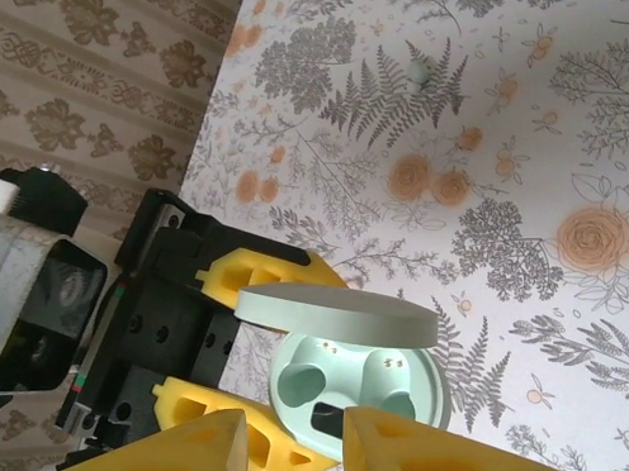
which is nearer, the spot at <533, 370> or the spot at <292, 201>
The spot at <533, 370> is nearer the lens.
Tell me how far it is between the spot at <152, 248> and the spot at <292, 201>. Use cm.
About 33.3 cm, straight-line.
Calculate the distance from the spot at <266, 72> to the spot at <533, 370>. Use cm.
43.2 cm or so.
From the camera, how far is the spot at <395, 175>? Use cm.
Estimated at 42.5 cm.
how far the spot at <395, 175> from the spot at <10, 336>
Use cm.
Just about 35.0 cm.
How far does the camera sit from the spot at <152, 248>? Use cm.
I'd say 17.9 cm.
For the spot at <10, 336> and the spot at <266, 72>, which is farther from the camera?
Farther: the spot at <266, 72>
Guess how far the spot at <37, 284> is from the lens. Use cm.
Its depth is about 11.8 cm.
